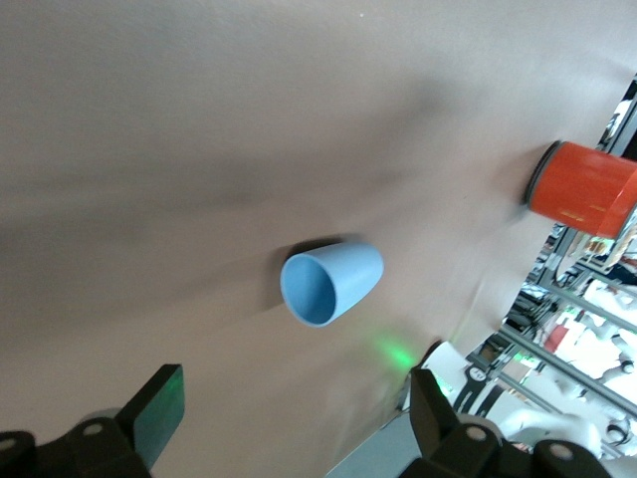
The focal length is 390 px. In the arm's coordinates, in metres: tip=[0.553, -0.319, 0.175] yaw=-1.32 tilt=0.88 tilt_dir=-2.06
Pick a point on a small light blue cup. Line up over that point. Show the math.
Small light blue cup: at (315, 288)
Where the gripper would land: (135, 223)
Error right in the image ≈ 0.148 m
Error up in the image ≈ -0.144 m
Image right, in the arm's axes = (cos(yaw), sin(yaw)) = (cos(-1.32), sin(-1.32)) = (0.248, -0.969)
Image up, in the arm's axes = (-sin(yaw), cos(yaw)) = (0.969, 0.248)
Move = error right * image right + error up * image up = 0.148 * (0.248, -0.969) + (-0.144) * (0.969, 0.248) = (-0.103, -0.179) m
Target = tip + move = (0.553, -0.319) + (-0.103, -0.179) = (0.450, -0.498) m
Distance to move = sqrt((-0.103)^2 + (-0.179)^2) = 0.207 m
Lined up already (within 0.02 m)? 0.207 >= 0.02, so no
